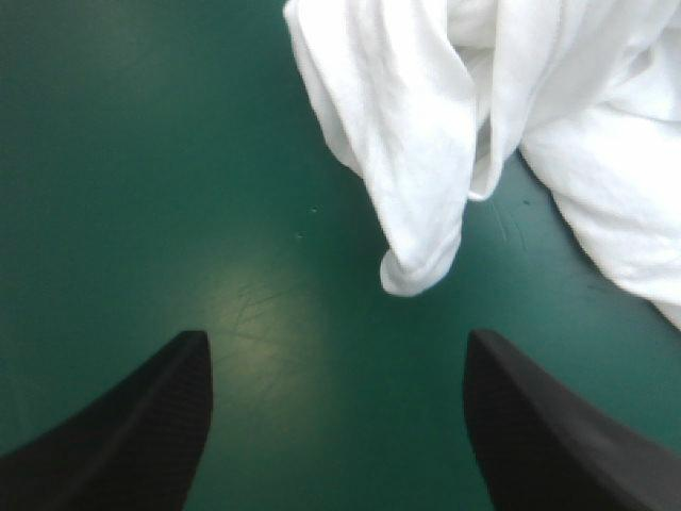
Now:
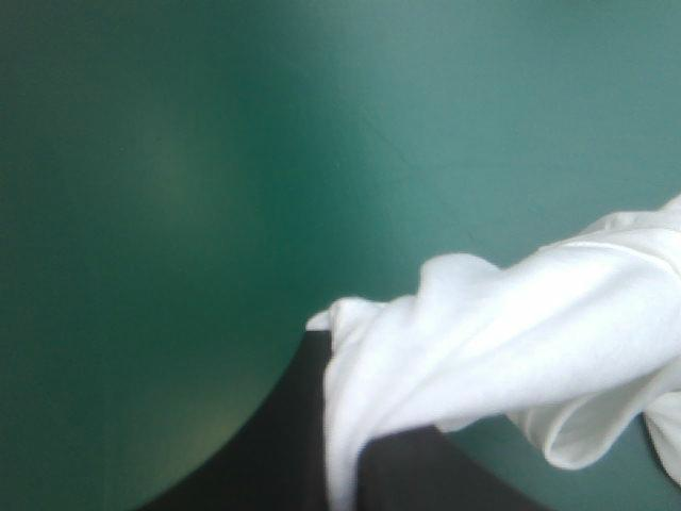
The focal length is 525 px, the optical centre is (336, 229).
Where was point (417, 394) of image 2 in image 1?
moved
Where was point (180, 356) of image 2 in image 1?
[72, 241]
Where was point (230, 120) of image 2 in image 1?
out of view
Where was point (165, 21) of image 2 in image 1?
out of view
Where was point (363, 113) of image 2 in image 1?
out of view
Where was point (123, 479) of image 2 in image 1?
[38, 402]
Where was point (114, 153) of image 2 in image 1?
out of view
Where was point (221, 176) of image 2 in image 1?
out of view
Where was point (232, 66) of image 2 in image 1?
out of view
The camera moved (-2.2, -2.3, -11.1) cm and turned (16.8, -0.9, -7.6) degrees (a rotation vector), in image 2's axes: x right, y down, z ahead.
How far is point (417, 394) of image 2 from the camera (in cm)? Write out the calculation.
In image 1: it moved, so can't triangulate
Estimated depth ≈ 9.0 cm
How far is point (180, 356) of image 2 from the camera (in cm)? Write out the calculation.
In image 1: (72, 241)
Lens distortion: small
Without the rotation = (72, 241) rotated by (-16.8, 0.9, 7.6) degrees = (62, 363)
Parallax in x = 62 − 180 = -118 px
Pixels from centre = 62 − 336 = -274 px
Depth = (focal length × move right − pixels from centre × move ahead) / parallax = (525 × (-2.2) − (-274) × (-11.1)) / (-118) = (-1155 − 3041.4) / (-118) = -4196.4 / (-118) = 35.6 cm
